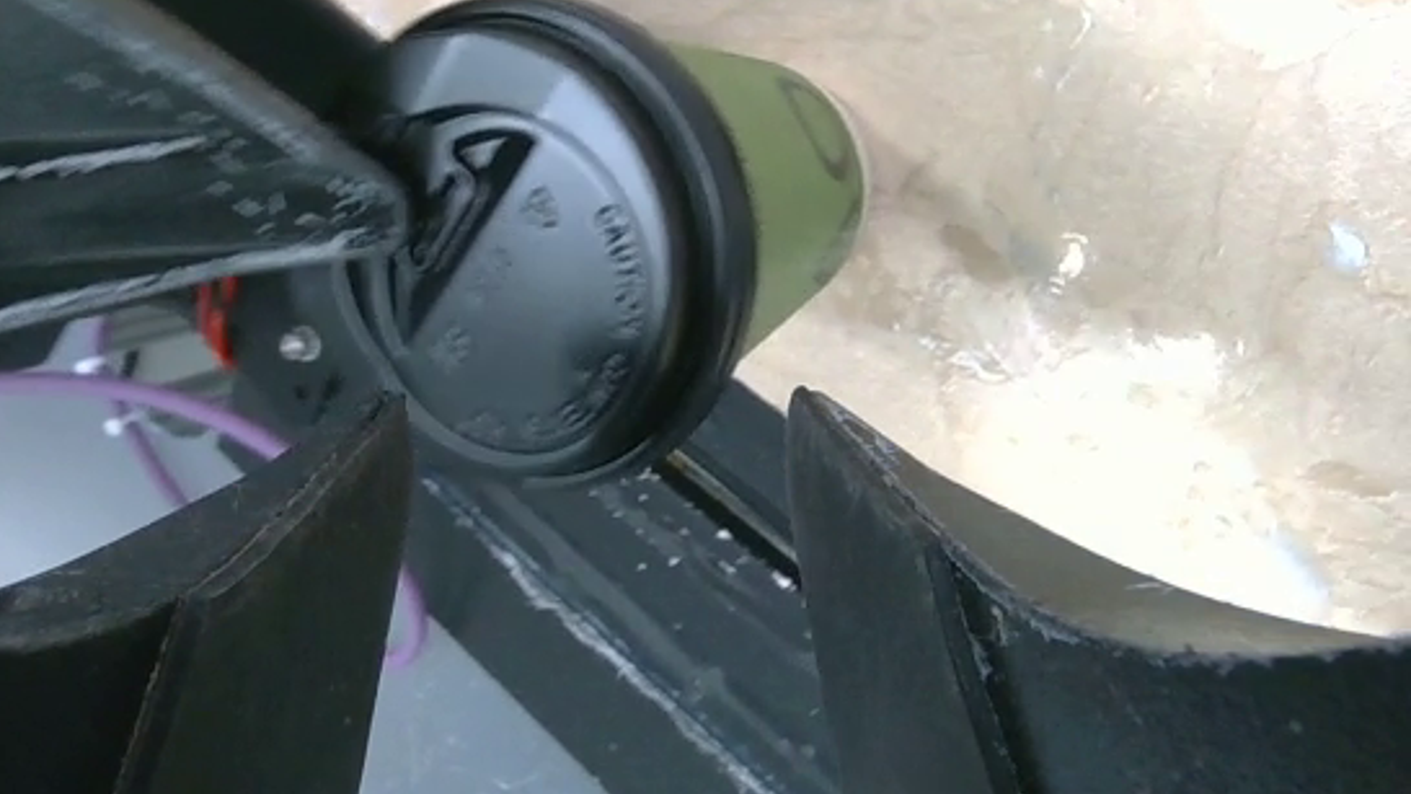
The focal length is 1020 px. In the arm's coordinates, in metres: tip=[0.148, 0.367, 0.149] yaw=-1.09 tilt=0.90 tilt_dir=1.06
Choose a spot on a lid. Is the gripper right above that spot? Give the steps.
Lid: pixel (549, 265)
Spot straight below the gripper: (637, 398)
Gap right in the image: about -0.017 m
Gap up in the image: about 0.020 m
Image right, in the arm's axes = (cos(yaw), sin(yaw)) = (cos(-1.09), sin(-1.09)) = (0.462, -0.887)
Image up, in the arm's axes = (-sin(yaw), cos(yaw)) = (0.887, 0.462)
Move = gap right * image right + gap up * image up = -0.017 * (0.462, -0.887) + 0.020 * (0.887, 0.462) = (0.010, 0.024) m
Target = tip + move = (0.148, 0.367) + (0.010, 0.024) = (0.158, 0.391) m
Distance to move = sqrt(0.010^2 + 0.024^2) = 0.026 m
Lined up (within 0.02 m)? 0.026 >= 0.02, so no
